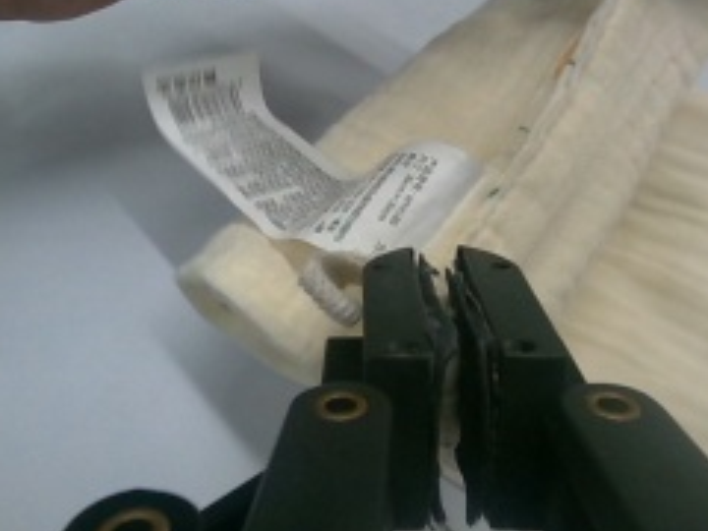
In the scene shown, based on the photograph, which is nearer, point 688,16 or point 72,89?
point 688,16

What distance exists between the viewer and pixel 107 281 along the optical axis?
0.618ft

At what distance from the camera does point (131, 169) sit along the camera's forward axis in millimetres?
213

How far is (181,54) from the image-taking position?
0.806 ft

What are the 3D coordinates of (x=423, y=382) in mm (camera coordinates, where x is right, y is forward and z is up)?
(8, 76, -14)

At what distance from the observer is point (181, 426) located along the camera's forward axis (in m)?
0.16

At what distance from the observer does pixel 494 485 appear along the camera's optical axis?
0.252 ft

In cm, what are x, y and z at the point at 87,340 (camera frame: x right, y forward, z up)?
(-7.3, 17.7, -2.0)

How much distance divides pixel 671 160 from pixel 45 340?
18.1cm

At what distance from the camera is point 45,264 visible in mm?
195

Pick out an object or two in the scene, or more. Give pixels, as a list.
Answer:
- printed label (302, 169)

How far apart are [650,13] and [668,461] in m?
0.11

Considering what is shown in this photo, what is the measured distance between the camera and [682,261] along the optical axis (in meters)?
0.16

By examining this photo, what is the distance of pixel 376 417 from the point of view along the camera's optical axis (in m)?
0.07

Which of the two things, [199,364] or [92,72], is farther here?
[92,72]

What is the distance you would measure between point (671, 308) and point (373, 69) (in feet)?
0.43

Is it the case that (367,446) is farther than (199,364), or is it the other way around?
(199,364)

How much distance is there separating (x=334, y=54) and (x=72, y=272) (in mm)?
119
